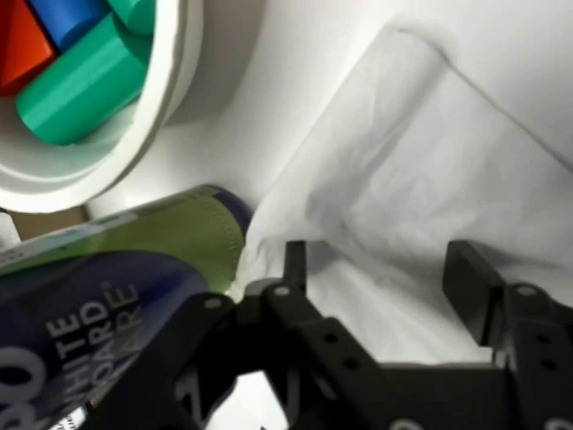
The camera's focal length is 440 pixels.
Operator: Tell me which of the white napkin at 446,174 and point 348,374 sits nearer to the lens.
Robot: Point 348,374 is closer to the camera.
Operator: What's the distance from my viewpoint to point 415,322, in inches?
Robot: I'd estimate 6.8 inches.
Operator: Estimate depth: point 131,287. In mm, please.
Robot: Estimated at 134 millimeters.
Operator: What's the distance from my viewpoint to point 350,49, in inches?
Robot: Depth: 6.7 inches.
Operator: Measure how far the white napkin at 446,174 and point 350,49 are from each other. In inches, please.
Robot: ~2.4 inches
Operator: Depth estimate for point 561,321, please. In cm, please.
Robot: Somewhere near 11.6 centimeters.
